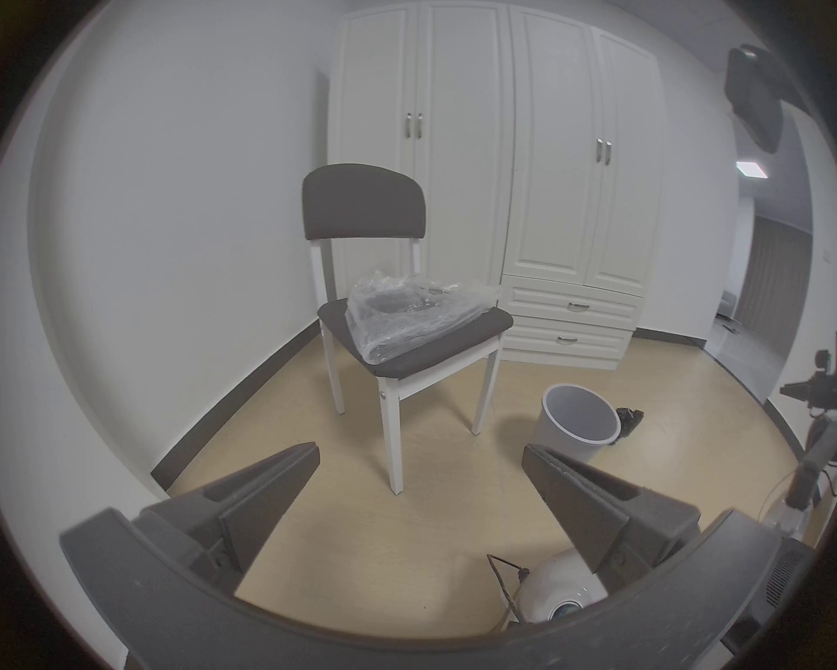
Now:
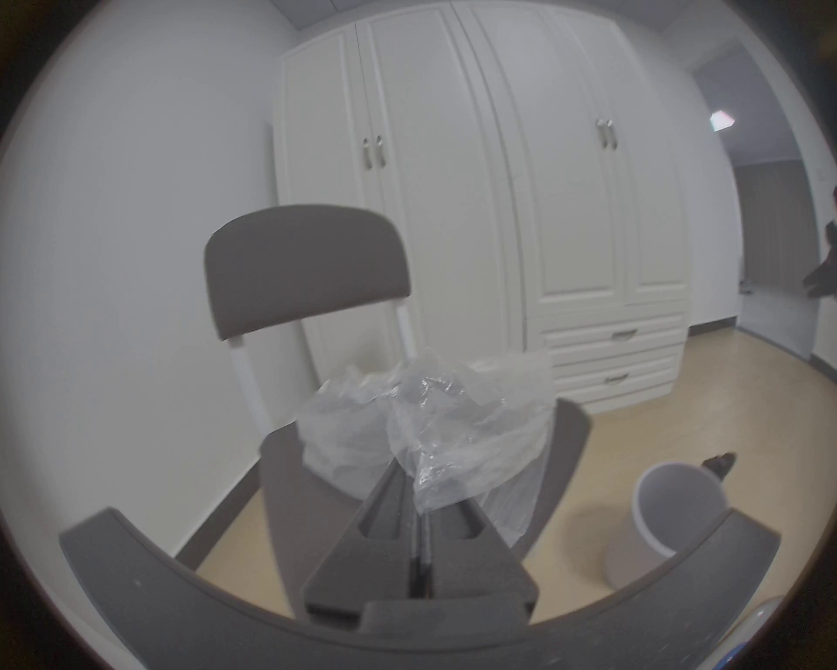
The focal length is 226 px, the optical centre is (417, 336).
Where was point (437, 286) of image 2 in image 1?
[442, 237]
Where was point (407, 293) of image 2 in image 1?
[421, 236]
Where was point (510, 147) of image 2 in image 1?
[520, 145]
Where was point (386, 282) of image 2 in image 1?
[411, 227]
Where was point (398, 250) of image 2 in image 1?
[421, 207]
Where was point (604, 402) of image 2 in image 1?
[555, 356]
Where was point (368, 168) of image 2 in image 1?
[407, 136]
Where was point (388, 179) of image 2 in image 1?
[421, 149]
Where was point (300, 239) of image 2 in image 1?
[364, 189]
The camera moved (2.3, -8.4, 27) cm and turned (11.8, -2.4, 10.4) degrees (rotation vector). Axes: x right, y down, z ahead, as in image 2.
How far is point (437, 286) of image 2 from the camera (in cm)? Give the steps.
Same point in image 1: (442, 237)
Lens distortion: small
With the camera's turn undone = (442, 237) rotated by (-11.8, 2.4, -10.4) degrees = (437, 285)
Disparity in y = 285 - 286 = -1 px, too small to triangulate
Estimated depth ≈ 70.6 cm
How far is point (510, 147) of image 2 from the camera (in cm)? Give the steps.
Same point in image 1: (520, 145)
Lens distortion: too large to triangulate
Estimated depth ≈ 53.7 cm
